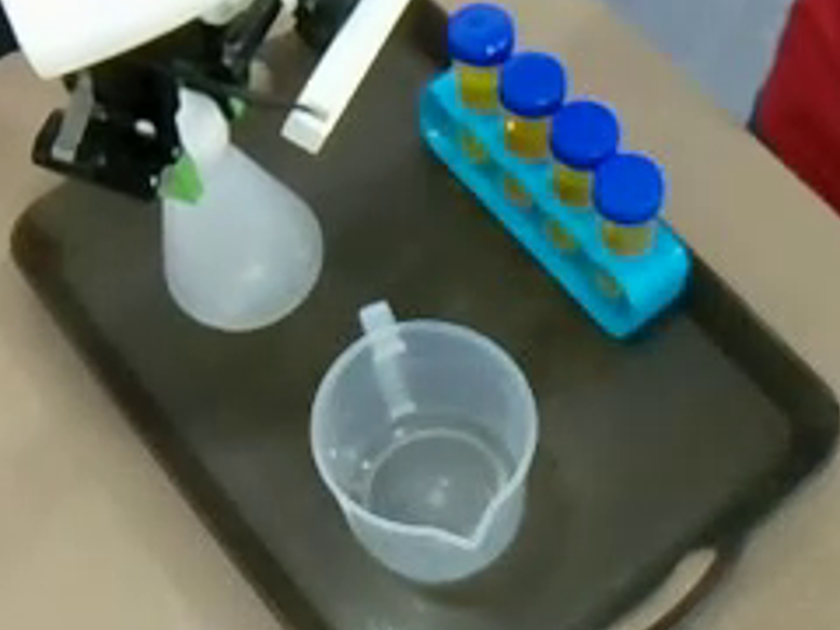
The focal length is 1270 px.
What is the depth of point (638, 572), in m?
0.621
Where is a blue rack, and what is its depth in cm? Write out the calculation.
Pixel: (624, 292)
Endpoints: (436, 77), (666, 308)
Apparent size = √((666 - 436)² + (308 - 77)²) = 326 px
Physical size ≈ 17.6 cm
Depth = focal length · physical size / apparent size = 1270 · 17.6 / 326 = 68.6 cm
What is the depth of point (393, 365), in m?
0.575
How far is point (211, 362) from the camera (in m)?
0.661
